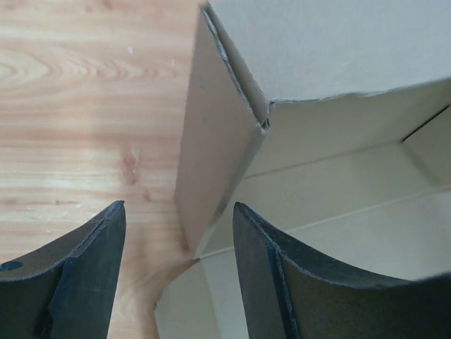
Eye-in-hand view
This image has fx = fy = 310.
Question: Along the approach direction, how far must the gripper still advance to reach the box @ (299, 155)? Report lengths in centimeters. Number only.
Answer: 10.2

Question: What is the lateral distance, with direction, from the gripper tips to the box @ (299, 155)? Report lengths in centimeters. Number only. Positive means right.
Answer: 10.6

